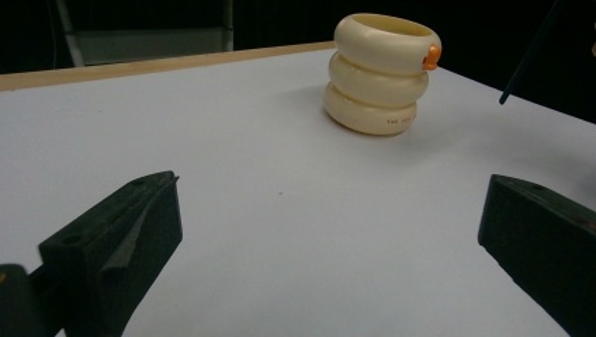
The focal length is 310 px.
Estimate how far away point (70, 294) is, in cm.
5.3
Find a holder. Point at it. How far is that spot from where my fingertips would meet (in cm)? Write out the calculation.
Where the fingertips would meet: pixel (324, 189), depth ≈ 11.4 cm
Holder: pixel (380, 75), depth ≈ 28.1 cm
Ahead = object depth − fingertip depth = 28.1 − 11.4 = 16.7 cm
Right of the fingertips ≈ 6.6 cm
Down from the fingertips ≈ -9.4 cm
Straight-line distance = √(ahead² + right² + down²) = √(16.7² + 6.6² + (-9.4)²) = 20.3 cm
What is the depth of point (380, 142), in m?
0.312
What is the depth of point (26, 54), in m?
1.275
